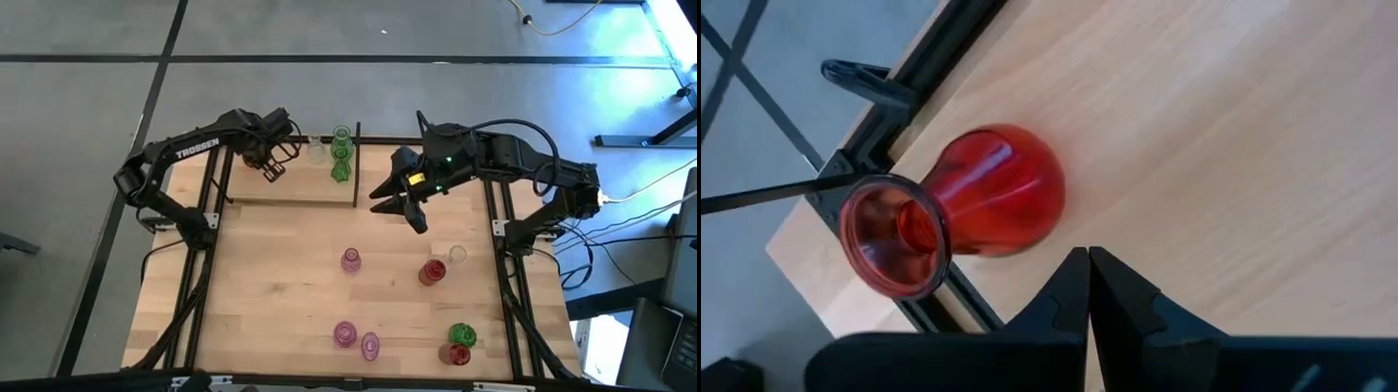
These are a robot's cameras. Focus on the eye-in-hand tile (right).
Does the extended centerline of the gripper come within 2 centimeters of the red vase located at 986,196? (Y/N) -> N
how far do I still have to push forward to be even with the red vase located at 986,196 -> 4.6 centimeters
